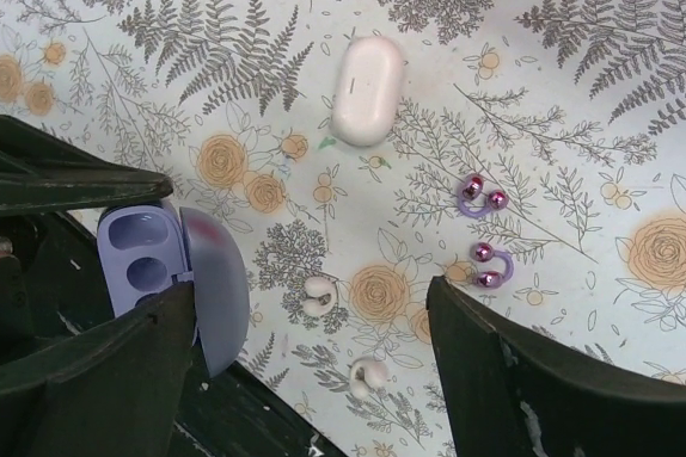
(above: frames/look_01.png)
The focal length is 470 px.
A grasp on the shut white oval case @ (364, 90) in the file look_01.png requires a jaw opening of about 4.0 cm.
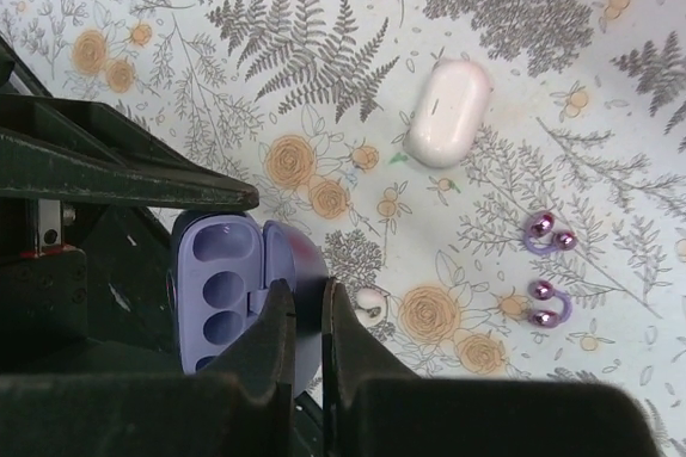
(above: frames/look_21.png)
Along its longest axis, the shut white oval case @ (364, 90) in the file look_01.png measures 6.8 cm.
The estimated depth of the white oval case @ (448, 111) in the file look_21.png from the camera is 28.6 cm.
